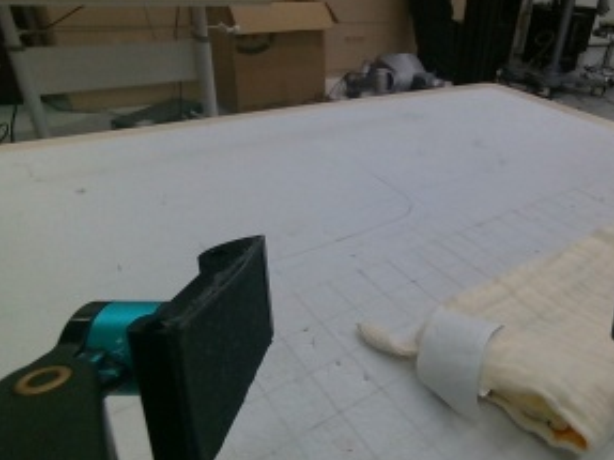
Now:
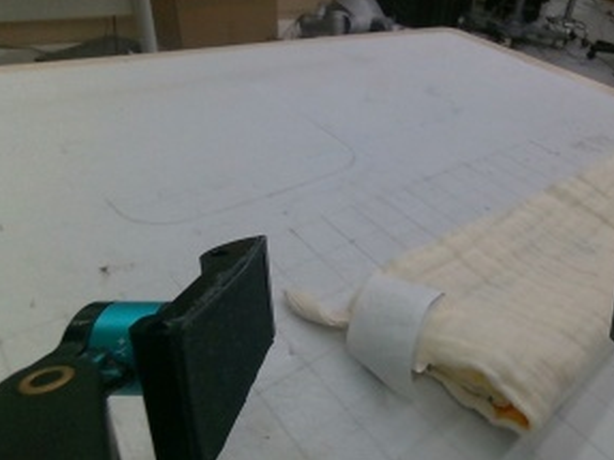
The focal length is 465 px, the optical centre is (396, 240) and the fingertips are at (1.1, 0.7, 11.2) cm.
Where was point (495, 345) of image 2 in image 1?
[552, 372]
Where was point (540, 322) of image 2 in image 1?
[592, 353]
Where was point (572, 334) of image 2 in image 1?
out of view
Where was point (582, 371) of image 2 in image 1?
out of view
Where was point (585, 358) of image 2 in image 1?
out of view
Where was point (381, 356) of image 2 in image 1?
[448, 381]
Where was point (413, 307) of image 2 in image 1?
[476, 337]
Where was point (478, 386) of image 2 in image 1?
[537, 410]
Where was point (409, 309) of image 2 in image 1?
[472, 339]
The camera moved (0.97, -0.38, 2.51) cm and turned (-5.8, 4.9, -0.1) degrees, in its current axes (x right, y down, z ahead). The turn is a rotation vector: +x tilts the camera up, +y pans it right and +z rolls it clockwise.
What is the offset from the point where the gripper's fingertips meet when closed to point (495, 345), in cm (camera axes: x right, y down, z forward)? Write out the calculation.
In image 1: (552, 372)
Lens distortion: small
Corrected for the turn = (552, 372) rotated by (5.8, -4.9, 0.1) degrees = (506, 320)
Disparity in y = 320 - 345 = -25 px
Pixels from centre = 320 - 240 = 80 px
Depth = (focal length * move down - pixels from centre * move ahead) / disparity = (465 * (-0.38) - 80 * 2.51) / (-25) = (-176.7 - 200.8) / (-25) = -377.5 / (-25) = 15.1 cm
Right of the camera = (x - centre x) * depth / focal length = (495 - 396) * 15.1 / 465 = 3.2 cm
Down from the camera = (y - centre y) * depth / focal length = (345 - 240) * 15.1 / 465 = 3.4 cm
From the fingertips = (right, down, depth) - fingertips = (3.2, 3.4, 15.1) - (1.1, 0.7, 11.2) = (2.1, 2.7, 3.9) cm
Between the fingers? no
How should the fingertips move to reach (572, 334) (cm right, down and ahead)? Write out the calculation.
In image 1: out of view, so can't triangulate
Estimated depth ~ 17.4 cm
Right of the camera = (x - centre x) * depth / focal length = (572 - 396) * 17.4 / 465 = 6.6 cm
Down from the camera = (y - centre y) * depth / focal length = (334 - 240) * 17.4 / 465 = 3.5 cm
From the fingertips = (right, down, depth) - fingertips = (6.6, 3.5, 17.4) - (1.1, 0.7, 11.2) = (5.5, 2.8, 6.2) cm
Between the fingers? no
